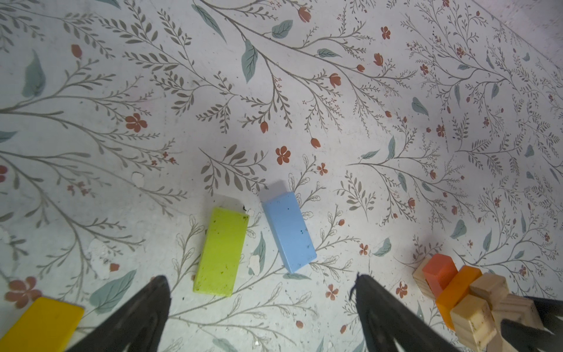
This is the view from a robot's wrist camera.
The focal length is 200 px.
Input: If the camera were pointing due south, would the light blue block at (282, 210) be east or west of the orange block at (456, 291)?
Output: east
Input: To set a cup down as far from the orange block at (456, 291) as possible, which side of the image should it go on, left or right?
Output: left
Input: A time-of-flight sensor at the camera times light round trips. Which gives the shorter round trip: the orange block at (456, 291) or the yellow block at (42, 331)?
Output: the yellow block
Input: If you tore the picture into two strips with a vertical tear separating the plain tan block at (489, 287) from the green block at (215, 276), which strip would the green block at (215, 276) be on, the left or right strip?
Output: left
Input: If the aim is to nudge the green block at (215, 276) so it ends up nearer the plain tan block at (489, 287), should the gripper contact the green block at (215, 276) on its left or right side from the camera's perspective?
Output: left
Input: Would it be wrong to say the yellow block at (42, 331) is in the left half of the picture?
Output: no
